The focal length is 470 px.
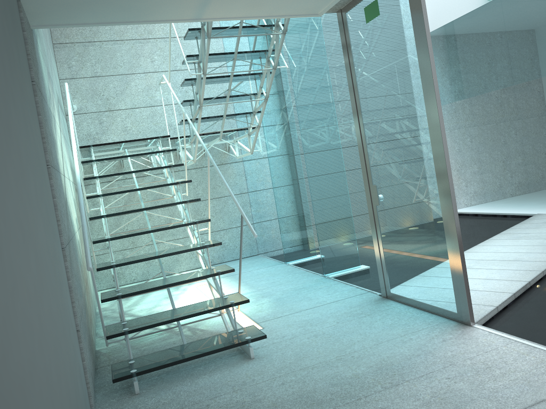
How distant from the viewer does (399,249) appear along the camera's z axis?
122 inches

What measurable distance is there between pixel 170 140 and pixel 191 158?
287 millimetres

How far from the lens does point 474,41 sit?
6.13m

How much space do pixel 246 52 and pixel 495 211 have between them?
13.8 feet

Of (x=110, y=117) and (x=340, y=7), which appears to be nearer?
(x=340, y=7)

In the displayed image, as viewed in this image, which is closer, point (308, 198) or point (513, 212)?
point (308, 198)

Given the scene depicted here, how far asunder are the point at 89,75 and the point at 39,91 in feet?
10.6

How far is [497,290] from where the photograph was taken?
309 centimetres

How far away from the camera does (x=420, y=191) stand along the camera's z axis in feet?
9.18

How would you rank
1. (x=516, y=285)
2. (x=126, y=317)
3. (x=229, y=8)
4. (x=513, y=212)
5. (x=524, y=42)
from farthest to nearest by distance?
(x=513, y=212)
(x=524, y=42)
(x=126, y=317)
(x=516, y=285)
(x=229, y=8)

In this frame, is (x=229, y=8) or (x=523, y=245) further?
(x=523, y=245)

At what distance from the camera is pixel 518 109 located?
765cm

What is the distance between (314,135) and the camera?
3.99 metres

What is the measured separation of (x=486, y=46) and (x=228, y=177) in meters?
3.65

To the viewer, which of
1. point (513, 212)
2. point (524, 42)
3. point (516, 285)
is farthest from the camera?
point (513, 212)

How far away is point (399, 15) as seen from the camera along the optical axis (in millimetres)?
2709

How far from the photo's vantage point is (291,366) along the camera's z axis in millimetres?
2434

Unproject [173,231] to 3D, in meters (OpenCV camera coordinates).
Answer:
(-1.20, 0.53, 5.67)

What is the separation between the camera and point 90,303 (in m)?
3.69

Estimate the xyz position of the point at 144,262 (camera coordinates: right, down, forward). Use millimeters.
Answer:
(-1505, 877, 5545)

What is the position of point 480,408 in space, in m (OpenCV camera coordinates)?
(0.78, 0.83, 1.77)

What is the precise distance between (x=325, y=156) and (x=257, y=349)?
1.71 metres

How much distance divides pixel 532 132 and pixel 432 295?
6.10 metres
